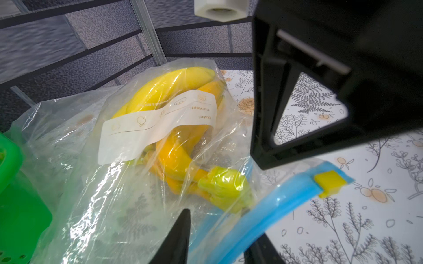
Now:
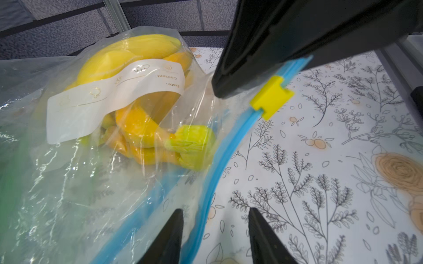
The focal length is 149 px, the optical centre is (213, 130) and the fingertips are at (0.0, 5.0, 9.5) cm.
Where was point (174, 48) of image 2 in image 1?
[208, 78]
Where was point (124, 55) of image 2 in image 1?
[167, 89]
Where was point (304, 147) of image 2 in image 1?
[359, 198]
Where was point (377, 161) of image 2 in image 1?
out of view
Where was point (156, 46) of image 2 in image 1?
[194, 78]
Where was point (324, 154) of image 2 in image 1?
[387, 210]
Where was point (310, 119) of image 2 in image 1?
[363, 162]
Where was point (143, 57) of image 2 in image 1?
[182, 90]
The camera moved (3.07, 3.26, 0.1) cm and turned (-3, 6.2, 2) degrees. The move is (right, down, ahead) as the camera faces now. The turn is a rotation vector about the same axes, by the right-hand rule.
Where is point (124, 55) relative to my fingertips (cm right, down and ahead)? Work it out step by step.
Same point in image 1: (167, 89)
Lens distortion: small, but non-square pixels can throw off triangulation
Depth ~ 17.8 cm
Right of the camera ~ -10.7 cm
Down from the camera ~ -8.5 cm
Offset = (right, down, depth) - fingertips = (-10.7, -8.5, 17.8) - (0.0, 5.0, 9.5) = (-10.7, -13.5, 8.3) cm
Between the fingers? no
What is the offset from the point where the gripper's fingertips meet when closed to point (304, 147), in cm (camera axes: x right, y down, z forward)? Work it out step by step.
Same point in image 1: (359, 198)
Lens distortion: small, but non-square pixels can throw off triangulation
Depth ~ 16.6 cm
Right of the camera = (x - centre x) * depth / focal length = (304 - 213) * 16.6 / 149 = 10.1 cm
Down from the camera = (y - centre y) * depth / focal length = (147 - 130) * 16.6 / 149 = 1.9 cm
Offset = (right, down, depth) - fingertips = (10.1, 1.9, 16.6) - (0.0, 5.0, 9.5) = (10.1, -3.1, 7.1) cm
Between the fingers? no
